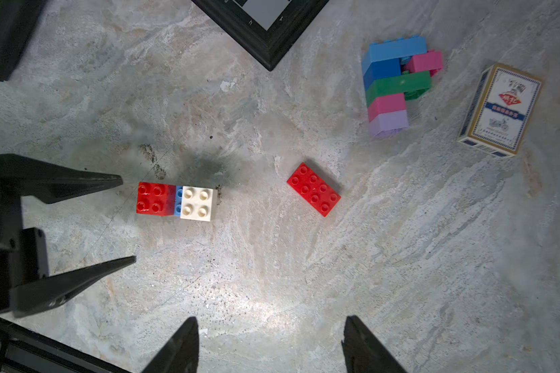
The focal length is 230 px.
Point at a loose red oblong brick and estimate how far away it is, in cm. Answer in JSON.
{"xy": [313, 190], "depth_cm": 28.0}
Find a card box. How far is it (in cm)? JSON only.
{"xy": [499, 110], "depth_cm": 26.6}
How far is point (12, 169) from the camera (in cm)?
18.3
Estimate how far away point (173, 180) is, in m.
0.312
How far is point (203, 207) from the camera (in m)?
0.241
